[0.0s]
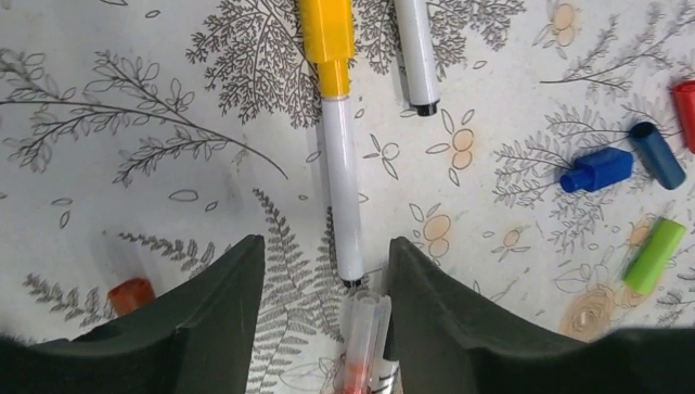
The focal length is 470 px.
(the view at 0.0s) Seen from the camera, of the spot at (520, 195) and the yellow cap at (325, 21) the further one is the spot at (520, 195).
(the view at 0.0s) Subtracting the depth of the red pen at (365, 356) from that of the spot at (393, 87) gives -0.027 metres.
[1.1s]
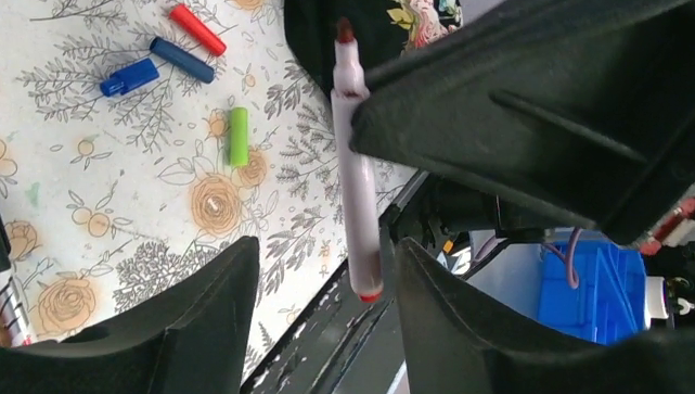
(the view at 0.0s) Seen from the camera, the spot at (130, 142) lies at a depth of 0.132 metres.
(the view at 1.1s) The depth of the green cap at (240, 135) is 0.315 metres.
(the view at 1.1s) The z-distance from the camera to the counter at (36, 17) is 0.231 metres.
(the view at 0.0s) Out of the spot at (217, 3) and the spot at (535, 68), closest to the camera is the spot at (217, 3).
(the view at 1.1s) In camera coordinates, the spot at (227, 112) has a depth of 0.320 metres.
